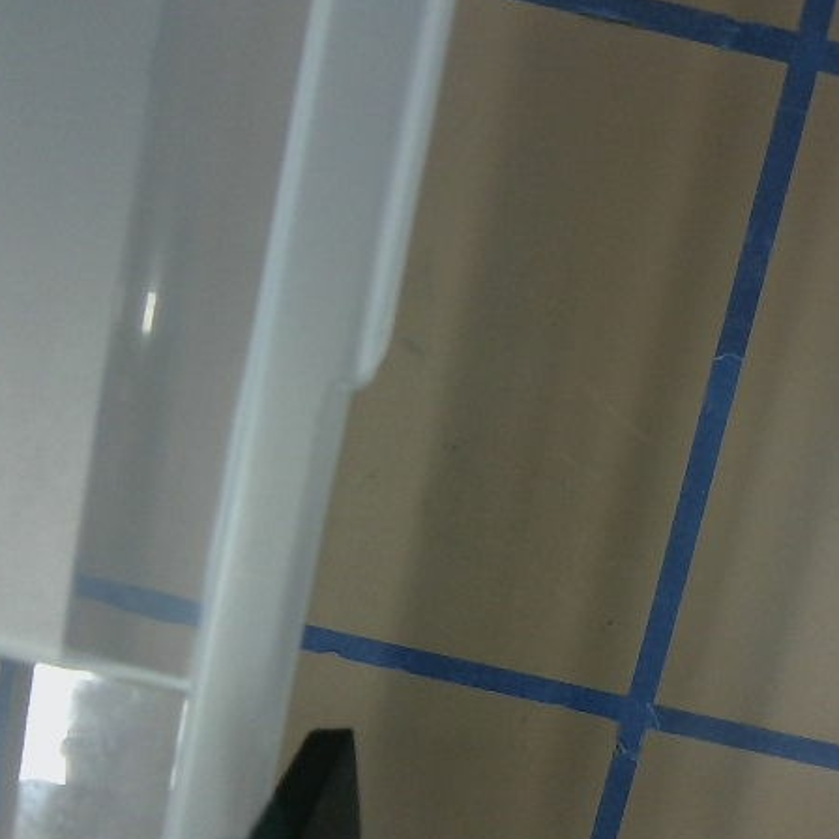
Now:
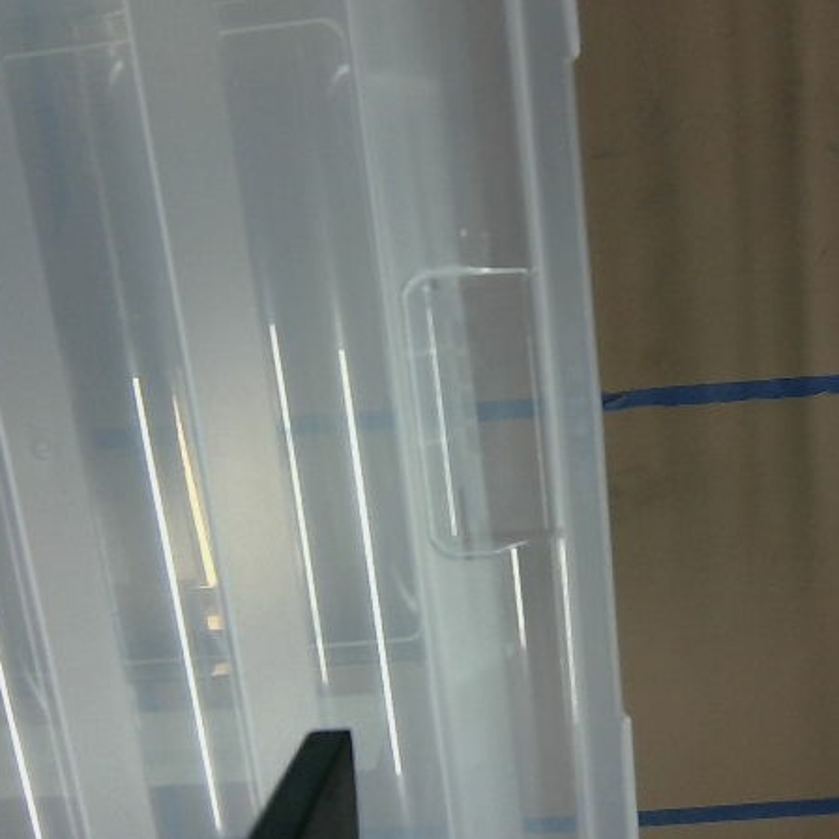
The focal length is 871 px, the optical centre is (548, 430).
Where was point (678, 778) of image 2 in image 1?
out of view
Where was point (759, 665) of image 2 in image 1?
out of view
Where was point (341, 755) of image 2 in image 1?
on the gripper
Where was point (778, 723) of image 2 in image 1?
out of view
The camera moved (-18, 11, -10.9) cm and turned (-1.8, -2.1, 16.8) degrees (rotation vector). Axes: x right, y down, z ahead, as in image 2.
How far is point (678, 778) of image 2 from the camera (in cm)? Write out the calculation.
In image 1: out of view, so can't triangulate
Depth by eye ≈ 48.4 cm
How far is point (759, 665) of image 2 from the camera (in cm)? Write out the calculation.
In image 1: out of view, so can't triangulate
Depth by eye ≈ 47.0 cm
